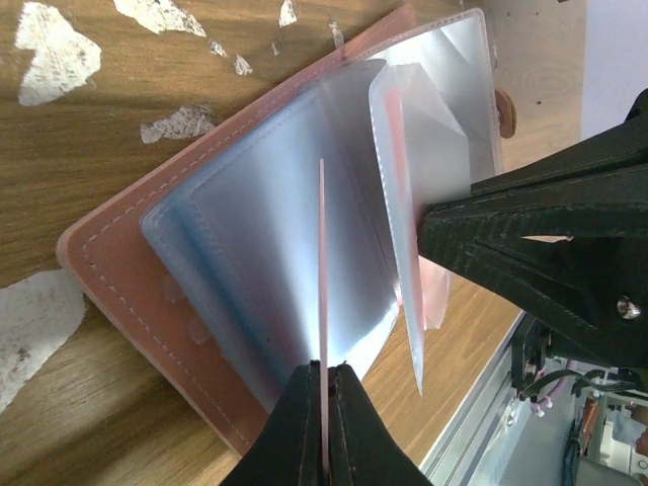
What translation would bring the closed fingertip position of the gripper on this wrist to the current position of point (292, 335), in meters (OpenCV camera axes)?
(-0.009, -0.009, 0.019)

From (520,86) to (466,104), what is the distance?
0.678ft

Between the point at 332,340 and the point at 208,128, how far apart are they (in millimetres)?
74

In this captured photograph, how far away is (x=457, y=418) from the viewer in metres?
0.258

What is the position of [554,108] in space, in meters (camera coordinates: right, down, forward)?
(0.239, -0.142, 0.405)

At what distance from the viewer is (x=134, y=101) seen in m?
0.084

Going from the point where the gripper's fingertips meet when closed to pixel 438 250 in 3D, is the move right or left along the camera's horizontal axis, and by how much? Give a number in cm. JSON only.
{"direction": "right", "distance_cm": 3.6}

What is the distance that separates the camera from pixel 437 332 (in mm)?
219

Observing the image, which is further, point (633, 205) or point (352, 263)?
point (352, 263)

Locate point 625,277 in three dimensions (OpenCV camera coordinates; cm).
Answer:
(8.8, 0.9, 11.5)

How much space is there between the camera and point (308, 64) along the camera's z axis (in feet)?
0.403

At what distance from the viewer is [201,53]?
0.095 m

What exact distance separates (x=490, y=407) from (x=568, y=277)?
224 mm

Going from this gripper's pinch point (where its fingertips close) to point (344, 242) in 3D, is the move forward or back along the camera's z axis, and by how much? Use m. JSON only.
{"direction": "forward", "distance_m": 0.029}

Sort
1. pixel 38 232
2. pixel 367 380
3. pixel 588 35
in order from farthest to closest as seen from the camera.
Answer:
pixel 588 35, pixel 367 380, pixel 38 232

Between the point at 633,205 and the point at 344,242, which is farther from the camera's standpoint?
the point at 344,242

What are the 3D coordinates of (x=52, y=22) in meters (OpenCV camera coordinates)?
(-0.049, -0.041, 0.071)

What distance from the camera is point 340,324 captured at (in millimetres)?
130

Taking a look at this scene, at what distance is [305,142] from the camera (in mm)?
108

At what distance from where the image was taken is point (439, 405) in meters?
0.232

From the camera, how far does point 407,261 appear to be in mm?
109

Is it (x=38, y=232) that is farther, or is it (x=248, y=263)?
(x=248, y=263)

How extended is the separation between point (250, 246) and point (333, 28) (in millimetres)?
82

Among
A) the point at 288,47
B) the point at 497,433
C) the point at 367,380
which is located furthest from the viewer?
the point at 497,433

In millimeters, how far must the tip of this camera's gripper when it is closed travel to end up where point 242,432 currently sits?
32

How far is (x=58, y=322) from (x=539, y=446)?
1.865ft

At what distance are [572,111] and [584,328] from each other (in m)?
0.475
